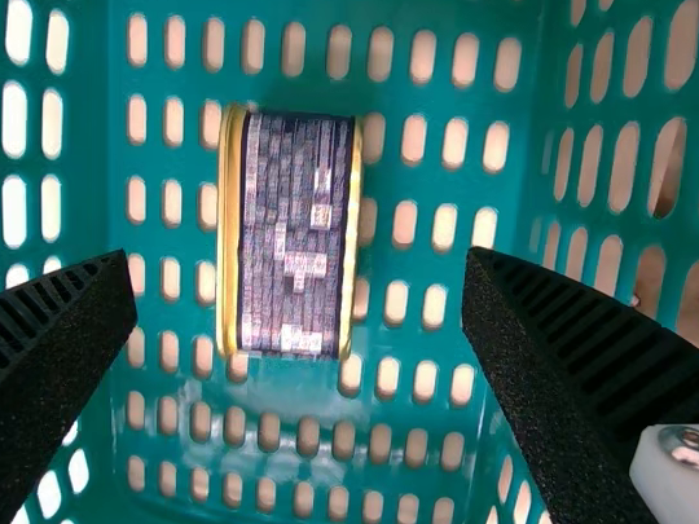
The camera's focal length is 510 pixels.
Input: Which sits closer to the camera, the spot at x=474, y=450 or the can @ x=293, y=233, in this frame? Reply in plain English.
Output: Looks like the can @ x=293, y=233.
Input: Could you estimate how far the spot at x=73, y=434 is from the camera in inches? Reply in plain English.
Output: Approximately 9.4 inches.
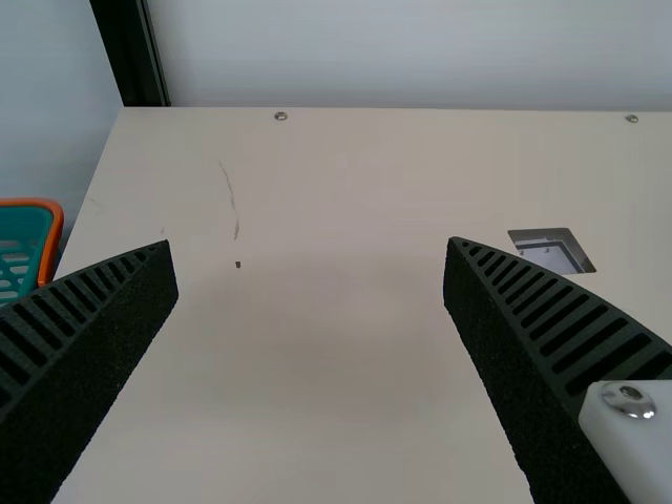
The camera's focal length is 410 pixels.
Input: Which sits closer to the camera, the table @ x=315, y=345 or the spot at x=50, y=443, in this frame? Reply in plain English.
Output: Looks like the spot at x=50, y=443.
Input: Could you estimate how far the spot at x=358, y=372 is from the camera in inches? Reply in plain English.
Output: Approximately 10.4 inches.
